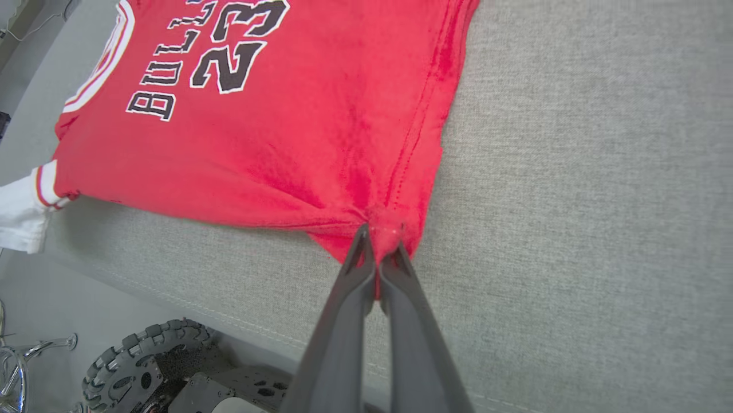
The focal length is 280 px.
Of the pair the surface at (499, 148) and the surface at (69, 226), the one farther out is the surface at (69, 226).
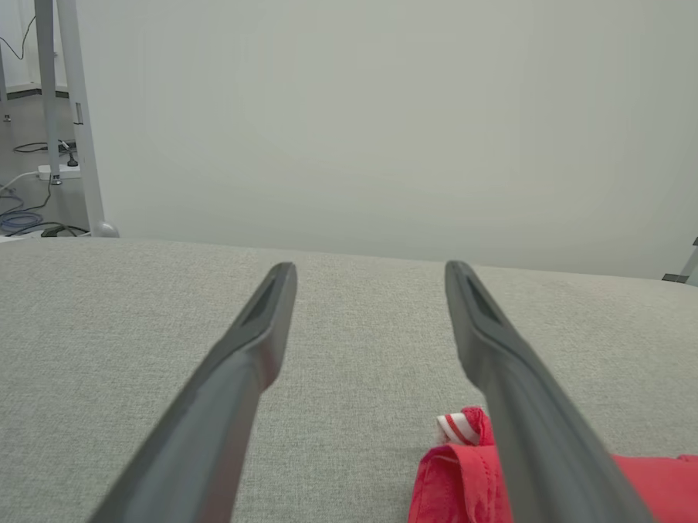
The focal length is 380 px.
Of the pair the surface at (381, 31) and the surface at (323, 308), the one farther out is the surface at (381, 31).
